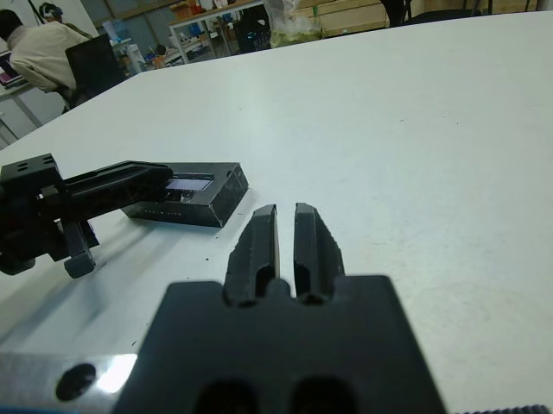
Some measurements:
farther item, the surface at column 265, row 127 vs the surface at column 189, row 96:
The surface at column 189, row 96
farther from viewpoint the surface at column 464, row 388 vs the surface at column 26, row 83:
The surface at column 26, row 83
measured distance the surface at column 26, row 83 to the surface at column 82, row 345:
2782 millimeters
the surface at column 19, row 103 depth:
2362 millimeters
